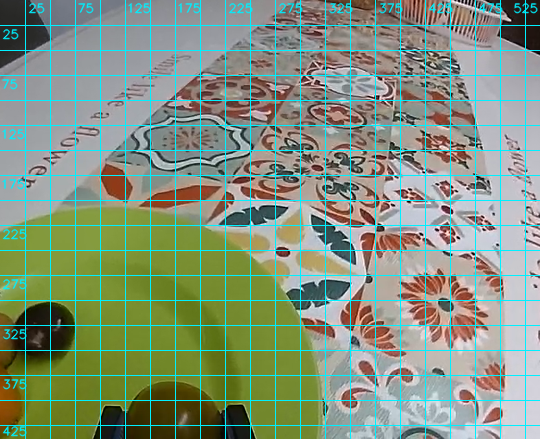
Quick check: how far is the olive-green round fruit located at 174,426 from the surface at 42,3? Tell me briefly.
Around 131.0cm.
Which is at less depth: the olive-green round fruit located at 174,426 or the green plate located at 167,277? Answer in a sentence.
It's the olive-green round fruit.
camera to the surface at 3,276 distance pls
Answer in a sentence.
Its depth is about 19.3cm.
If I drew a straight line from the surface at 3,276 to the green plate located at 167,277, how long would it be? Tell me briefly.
Best guess: 9.1cm.
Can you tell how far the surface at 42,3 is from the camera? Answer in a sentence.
Its depth is about 101.1cm.
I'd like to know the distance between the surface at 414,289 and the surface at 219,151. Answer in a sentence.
My estimate is 17.0cm.
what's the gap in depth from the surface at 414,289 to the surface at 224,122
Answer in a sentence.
It's 11.9cm deeper.
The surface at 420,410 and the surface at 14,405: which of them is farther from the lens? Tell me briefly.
Farther: the surface at 420,410
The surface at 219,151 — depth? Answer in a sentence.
I'd say 31.5cm.
